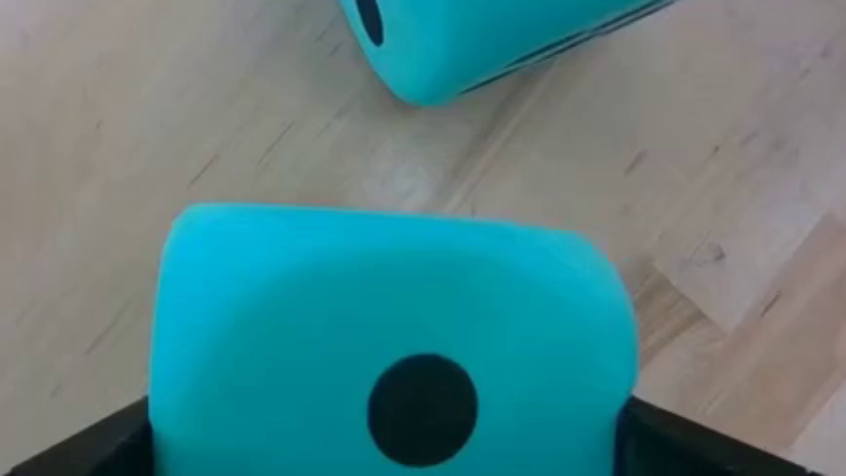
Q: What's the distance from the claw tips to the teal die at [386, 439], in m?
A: 0.018 meters
